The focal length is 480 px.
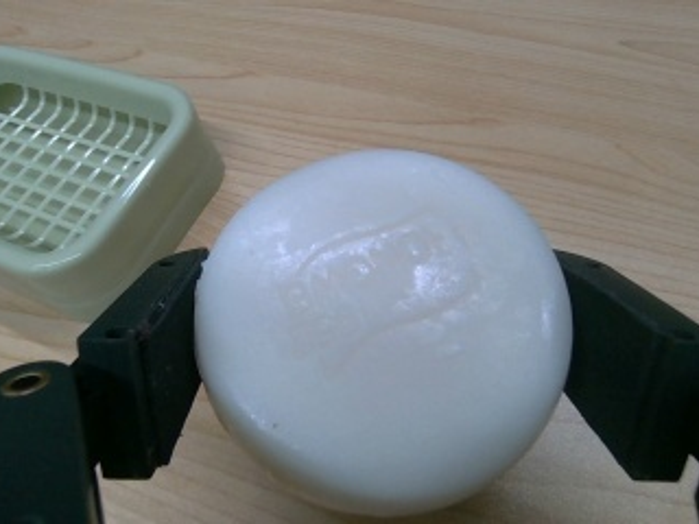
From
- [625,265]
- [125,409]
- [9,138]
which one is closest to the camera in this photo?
[125,409]

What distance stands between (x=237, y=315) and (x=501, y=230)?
4.8 cm

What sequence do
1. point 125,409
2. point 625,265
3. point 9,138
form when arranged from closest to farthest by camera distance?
point 125,409 < point 625,265 < point 9,138

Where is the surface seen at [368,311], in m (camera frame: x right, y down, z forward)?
(0.003, 0.008, 0.077)

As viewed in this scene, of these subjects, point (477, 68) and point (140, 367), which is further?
point (477, 68)

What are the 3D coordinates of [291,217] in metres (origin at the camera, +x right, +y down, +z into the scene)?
(-0.010, -0.008, 0.085)

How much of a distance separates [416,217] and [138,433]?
0.183 feet

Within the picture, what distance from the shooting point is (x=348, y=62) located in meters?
0.22

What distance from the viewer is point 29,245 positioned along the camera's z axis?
160 mm

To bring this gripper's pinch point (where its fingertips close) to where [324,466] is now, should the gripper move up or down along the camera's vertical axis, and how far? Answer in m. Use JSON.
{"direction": "down", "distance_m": 0.022}

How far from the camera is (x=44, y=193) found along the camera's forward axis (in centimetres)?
17.1

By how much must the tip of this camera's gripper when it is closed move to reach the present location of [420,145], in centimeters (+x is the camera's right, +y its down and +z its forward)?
(2.3, -5.5, 7.8)

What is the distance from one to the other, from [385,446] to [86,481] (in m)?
0.04

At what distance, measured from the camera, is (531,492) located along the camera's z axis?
0.416ft

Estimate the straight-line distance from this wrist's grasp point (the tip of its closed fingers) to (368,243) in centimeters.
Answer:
3.4

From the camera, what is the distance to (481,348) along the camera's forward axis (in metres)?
0.08

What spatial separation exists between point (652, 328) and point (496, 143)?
0.13 meters

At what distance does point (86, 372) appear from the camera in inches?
2.64

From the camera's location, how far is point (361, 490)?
70mm

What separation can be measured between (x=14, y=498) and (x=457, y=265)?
0.07 metres

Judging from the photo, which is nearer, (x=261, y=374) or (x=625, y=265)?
(x=261, y=374)

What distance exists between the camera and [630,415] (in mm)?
75

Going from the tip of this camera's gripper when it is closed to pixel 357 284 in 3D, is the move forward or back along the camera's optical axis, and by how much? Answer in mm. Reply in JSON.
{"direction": "back", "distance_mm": 34}

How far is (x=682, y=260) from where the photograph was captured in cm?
15.8

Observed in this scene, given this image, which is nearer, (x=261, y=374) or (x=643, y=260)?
(x=261, y=374)

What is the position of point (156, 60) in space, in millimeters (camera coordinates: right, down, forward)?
(-96, -101, 232)

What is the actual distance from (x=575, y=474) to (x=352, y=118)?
150 mm
